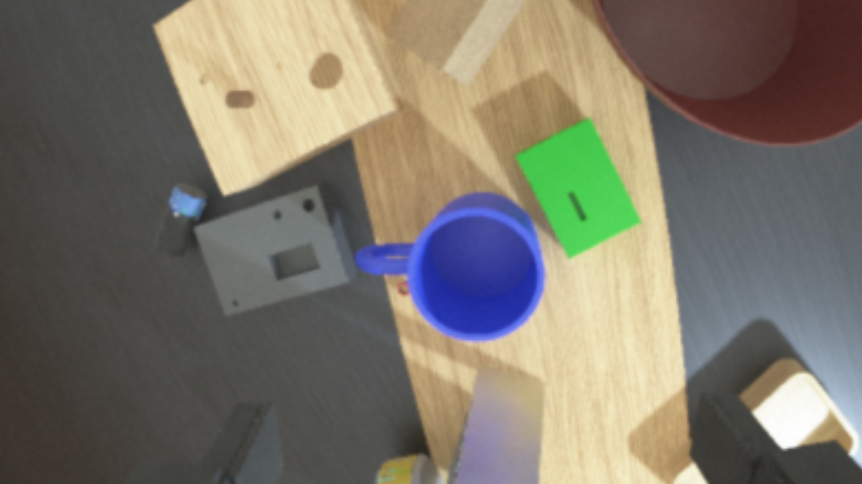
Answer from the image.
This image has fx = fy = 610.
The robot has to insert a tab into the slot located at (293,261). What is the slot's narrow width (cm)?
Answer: 1.9
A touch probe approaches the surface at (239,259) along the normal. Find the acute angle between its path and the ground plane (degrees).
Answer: 90
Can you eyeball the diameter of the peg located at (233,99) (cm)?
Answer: 1.1
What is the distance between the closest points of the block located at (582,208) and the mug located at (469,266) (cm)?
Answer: 1.1
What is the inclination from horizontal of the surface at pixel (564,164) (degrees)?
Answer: 0
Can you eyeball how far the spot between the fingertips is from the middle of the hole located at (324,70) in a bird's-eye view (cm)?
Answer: 15.0
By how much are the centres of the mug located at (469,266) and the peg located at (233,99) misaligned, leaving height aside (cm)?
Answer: 18.2
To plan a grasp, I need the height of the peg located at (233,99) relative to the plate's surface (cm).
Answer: 2.1
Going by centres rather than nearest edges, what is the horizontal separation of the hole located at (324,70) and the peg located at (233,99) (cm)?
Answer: 5.5
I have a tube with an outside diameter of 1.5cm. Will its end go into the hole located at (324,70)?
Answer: yes
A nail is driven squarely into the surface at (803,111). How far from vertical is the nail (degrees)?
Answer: 78
